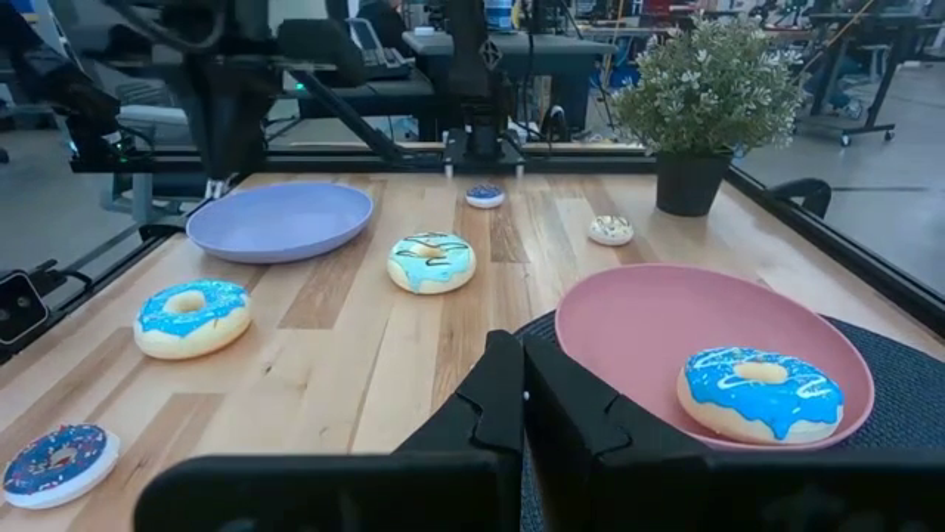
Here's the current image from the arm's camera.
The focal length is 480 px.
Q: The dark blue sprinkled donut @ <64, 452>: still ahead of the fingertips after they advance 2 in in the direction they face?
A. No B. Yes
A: B
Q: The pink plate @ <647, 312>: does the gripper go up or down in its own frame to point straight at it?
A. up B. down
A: B
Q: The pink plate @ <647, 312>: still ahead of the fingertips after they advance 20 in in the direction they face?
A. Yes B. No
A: B
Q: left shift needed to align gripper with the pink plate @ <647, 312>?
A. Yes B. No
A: B
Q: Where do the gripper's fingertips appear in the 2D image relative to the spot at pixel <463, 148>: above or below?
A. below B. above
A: A
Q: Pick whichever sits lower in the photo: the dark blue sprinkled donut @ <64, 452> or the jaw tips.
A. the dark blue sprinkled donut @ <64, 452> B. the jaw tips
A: A
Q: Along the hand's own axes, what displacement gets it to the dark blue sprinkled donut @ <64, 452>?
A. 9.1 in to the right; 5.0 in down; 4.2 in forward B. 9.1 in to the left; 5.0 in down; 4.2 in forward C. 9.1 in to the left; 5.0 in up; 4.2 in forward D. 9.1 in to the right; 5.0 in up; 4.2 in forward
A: B
